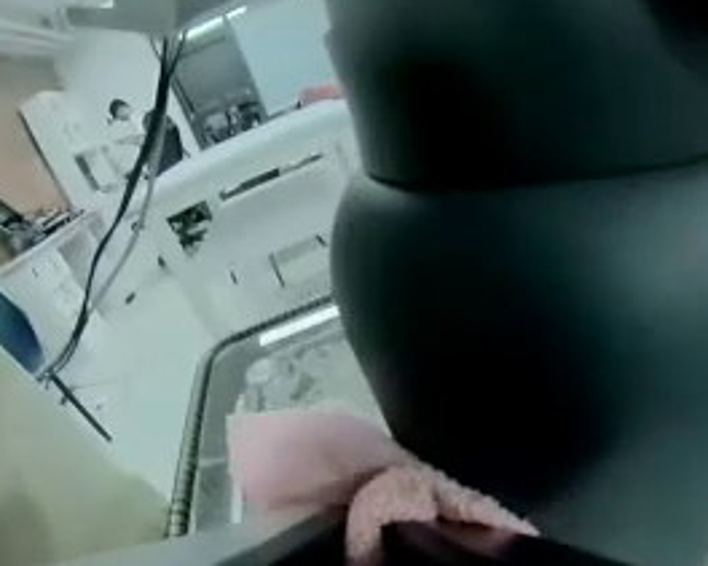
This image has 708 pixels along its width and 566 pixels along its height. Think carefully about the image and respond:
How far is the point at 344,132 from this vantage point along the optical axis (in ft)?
2.903

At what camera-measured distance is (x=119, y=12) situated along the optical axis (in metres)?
0.112

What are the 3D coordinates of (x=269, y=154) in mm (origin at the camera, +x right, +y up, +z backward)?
(-186, 285, -868)

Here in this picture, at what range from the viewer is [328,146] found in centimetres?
89.3

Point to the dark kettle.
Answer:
(596, 242)

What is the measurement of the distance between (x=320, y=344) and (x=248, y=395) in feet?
0.264

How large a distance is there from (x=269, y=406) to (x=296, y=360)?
2.07 inches

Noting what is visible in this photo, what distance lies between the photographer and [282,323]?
1.367 ft

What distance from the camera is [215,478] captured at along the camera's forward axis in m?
0.267

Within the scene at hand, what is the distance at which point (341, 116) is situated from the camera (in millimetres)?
866

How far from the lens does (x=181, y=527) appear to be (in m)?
0.228

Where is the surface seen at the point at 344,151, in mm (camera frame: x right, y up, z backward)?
(-22, 302, -910)

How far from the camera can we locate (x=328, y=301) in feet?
1.388
